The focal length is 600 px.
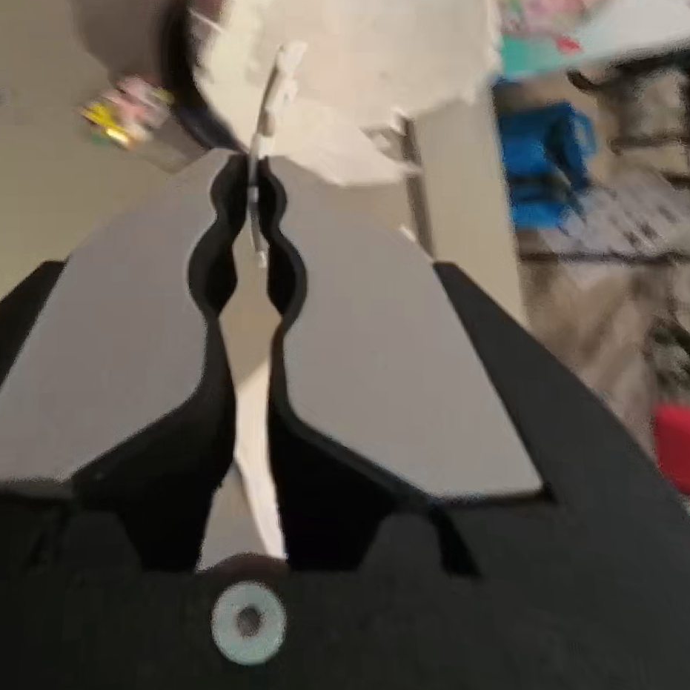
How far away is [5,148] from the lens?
18.4 cm

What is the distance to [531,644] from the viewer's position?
2.28 inches

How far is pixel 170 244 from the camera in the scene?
9.2cm

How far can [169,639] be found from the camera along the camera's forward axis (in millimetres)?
53

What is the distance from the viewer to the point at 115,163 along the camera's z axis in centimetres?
22.2

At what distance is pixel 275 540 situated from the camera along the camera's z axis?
323 millimetres

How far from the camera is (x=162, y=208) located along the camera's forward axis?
0.325 ft

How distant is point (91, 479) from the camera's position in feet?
0.213

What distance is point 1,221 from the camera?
0.615ft
